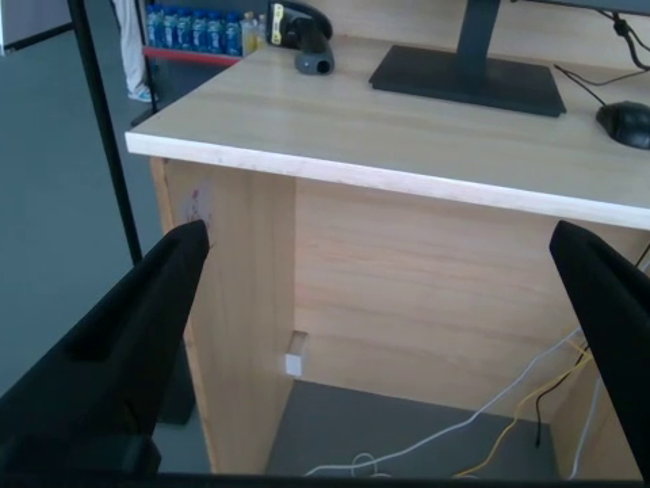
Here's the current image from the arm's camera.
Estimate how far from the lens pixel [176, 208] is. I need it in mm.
Around 462 mm.
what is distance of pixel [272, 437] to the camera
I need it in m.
1.16 m from the camera.
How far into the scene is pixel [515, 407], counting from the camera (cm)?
Maybe 119 cm.
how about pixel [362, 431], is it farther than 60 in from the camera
No.
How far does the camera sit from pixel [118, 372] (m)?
0.08 m from the camera.
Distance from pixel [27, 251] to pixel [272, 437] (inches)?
Estimated: 46 in.
